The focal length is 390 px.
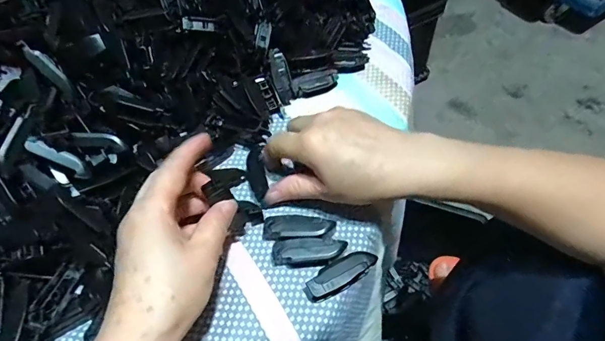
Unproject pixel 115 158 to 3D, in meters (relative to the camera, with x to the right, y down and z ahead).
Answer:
(-0.144, -0.009, 0.303)

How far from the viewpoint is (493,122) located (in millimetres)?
1412

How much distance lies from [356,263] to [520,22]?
1.827 metres

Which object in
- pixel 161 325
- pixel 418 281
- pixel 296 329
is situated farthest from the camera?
pixel 418 281

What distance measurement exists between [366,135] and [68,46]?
242mm

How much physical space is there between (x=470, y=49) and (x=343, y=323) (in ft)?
5.112

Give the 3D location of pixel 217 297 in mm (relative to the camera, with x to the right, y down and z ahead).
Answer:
(-63, 93, 290)

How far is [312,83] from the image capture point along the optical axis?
0.386 m

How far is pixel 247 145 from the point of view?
363 millimetres

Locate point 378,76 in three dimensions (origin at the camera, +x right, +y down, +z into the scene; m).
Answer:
(0.078, -0.096, 0.403)

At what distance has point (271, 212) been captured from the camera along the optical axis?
32.4 centimetres

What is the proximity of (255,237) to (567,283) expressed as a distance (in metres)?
0.259

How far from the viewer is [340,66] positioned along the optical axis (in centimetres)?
40.1

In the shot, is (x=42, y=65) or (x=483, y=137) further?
(x=483, y=137)

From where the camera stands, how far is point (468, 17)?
1.695m

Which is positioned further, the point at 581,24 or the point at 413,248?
the point at 581,24

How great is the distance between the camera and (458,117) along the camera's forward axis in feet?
4.766

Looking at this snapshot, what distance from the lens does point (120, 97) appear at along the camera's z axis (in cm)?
31.5

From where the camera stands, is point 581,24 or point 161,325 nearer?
point 161,325

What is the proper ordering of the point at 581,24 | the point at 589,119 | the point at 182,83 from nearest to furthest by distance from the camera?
the point at 182,83, the point at 589,119, the point at 581,24

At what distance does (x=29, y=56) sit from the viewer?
0.966 ft

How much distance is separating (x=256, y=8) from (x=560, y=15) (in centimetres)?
171.7

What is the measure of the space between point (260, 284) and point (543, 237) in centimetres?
21.6
